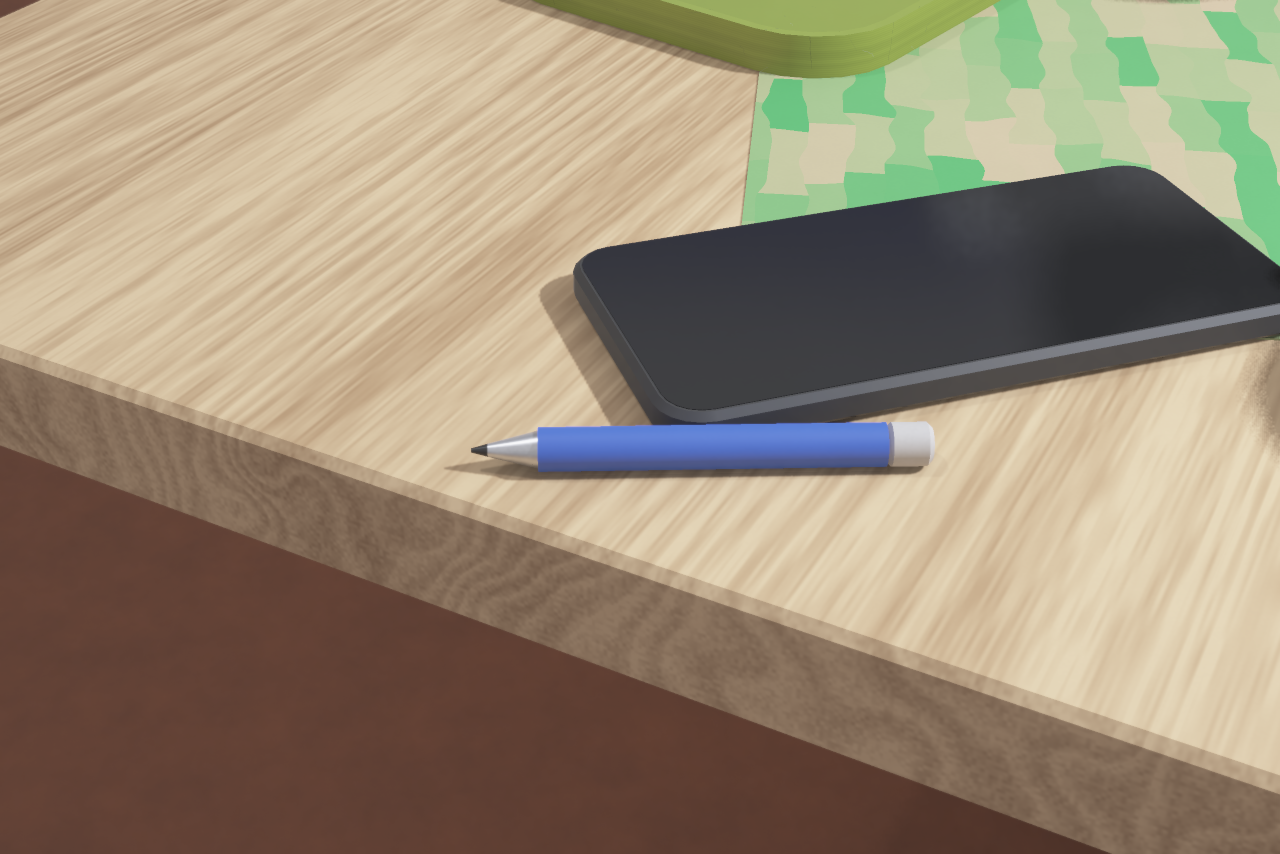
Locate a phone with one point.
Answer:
[923,298]

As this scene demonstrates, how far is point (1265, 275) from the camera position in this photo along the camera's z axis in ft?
1.269

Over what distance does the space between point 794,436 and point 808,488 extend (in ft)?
0.034

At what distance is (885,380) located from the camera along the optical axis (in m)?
0.352

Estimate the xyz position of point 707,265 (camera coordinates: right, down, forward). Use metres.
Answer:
(0.015, -0.036, 0.390)

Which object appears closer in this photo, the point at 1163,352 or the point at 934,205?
the point at 1163,352

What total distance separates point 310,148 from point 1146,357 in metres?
0.221

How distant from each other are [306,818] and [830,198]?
3.157 feet

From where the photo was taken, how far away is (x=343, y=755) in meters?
1.337

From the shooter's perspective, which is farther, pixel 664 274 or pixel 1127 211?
pixel 1127 211

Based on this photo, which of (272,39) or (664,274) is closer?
(664,274)

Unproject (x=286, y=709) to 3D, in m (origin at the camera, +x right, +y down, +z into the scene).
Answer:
(-0.279, 0.223, 1.378)

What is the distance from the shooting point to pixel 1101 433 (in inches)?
13.83

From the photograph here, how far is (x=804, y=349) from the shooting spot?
36.1 centimetres

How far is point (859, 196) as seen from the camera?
0.436 m

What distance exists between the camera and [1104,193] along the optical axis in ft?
1.376

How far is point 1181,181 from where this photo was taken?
0.443 metres

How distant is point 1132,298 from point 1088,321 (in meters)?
0.015
